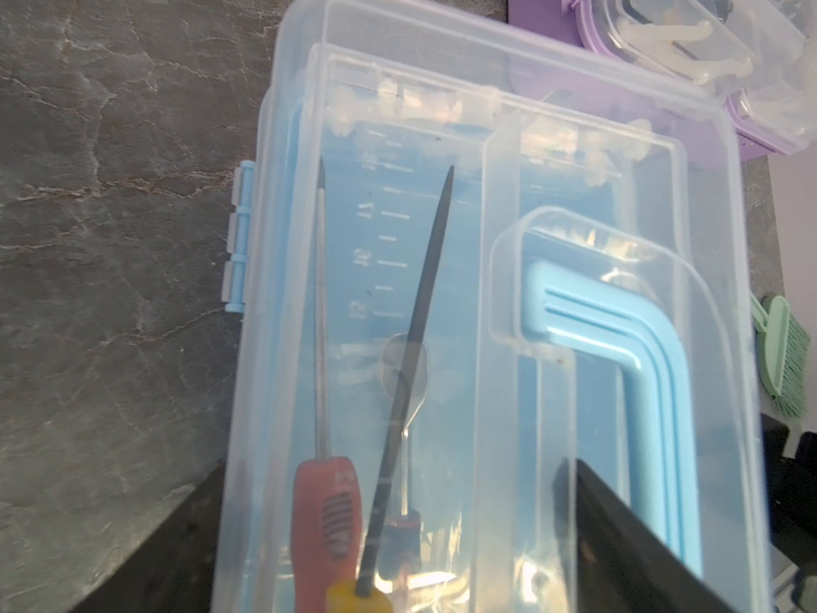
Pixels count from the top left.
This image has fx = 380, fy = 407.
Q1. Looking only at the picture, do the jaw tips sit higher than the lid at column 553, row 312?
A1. no

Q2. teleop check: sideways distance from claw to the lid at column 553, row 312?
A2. 0.038 meters to the right

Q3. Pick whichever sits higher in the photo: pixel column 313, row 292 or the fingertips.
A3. pixel column 313, row 292

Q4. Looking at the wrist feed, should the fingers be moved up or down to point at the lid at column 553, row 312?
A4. up

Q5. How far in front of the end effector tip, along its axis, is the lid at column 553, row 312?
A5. 0.011 meters

